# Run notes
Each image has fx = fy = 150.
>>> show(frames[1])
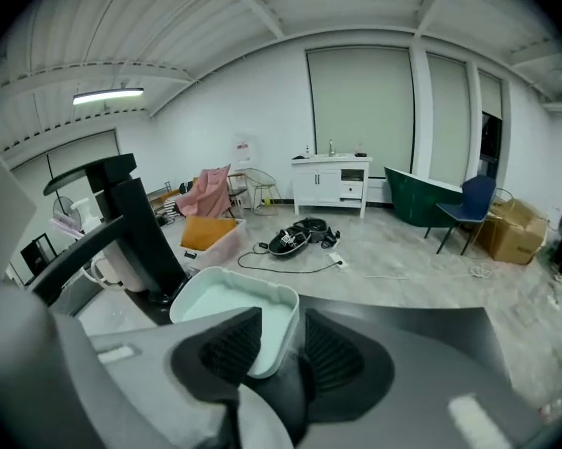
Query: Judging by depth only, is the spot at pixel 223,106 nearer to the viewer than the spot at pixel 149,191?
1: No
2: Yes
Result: 2
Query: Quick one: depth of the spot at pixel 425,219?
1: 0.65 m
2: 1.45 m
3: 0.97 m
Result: 2
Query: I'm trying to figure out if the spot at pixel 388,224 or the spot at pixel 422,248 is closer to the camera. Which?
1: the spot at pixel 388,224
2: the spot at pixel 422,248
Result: 2
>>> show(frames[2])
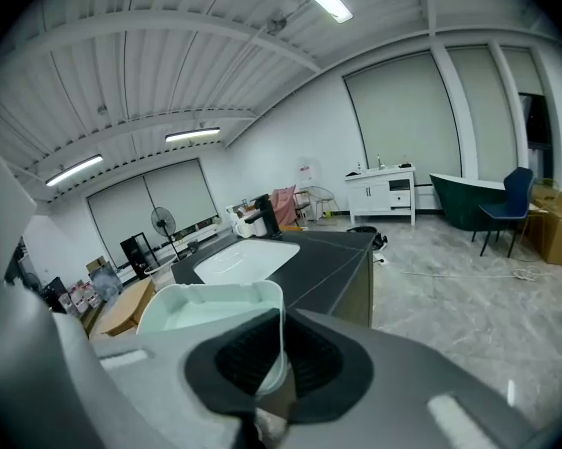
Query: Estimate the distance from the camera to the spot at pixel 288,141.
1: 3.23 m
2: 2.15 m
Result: 1
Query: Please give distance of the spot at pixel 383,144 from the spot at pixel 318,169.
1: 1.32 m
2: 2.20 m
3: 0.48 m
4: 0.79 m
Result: 1
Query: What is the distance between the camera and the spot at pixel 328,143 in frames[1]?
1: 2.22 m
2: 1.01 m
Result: 1
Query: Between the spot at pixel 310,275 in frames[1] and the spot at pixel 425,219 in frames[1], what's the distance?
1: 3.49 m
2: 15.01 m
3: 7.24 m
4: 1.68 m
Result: 4
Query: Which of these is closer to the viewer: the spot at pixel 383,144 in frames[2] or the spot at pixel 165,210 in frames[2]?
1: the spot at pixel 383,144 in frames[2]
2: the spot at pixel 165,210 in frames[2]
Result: 1
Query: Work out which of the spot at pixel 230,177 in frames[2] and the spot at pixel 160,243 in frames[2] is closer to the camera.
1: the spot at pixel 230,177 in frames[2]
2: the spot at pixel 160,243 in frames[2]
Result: 2
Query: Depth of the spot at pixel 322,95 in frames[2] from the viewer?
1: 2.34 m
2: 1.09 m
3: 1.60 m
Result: 1
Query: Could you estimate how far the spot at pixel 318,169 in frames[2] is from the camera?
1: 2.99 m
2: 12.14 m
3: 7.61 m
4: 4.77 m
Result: 1
